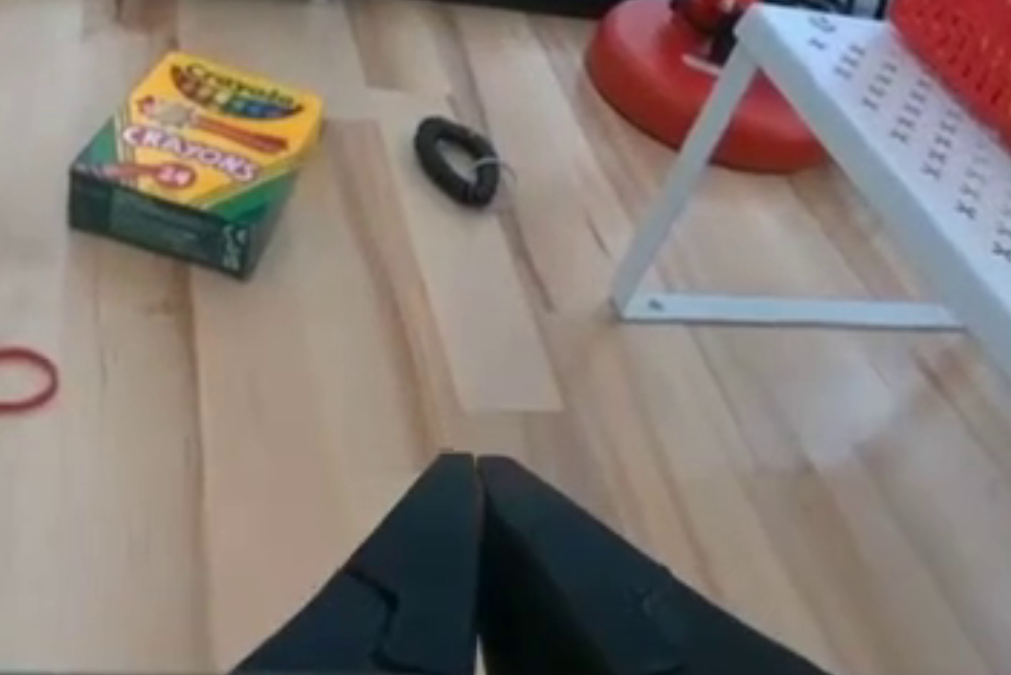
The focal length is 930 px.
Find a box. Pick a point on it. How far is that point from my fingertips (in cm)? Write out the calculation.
Where the fingertips would meet: pixel (490, 490), depth ≈ 10.9 cm
Box: pixel (188, 165), depth ≈ 35.5 cm
Ahead = object depth − fingertip depth = 35.5 − 10.9 = 24.6 cm
Right of the fingertips ≈ -9.1 cm
Down from the fingertips ≈ -8.2 cm
Distance = √(ahead² + right² + down²) = √(24.6² + (-9.1)² + (-8.2)²) = 27.5 cm
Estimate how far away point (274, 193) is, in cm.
35.8
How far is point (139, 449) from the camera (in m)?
0.30
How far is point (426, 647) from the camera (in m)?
0.06
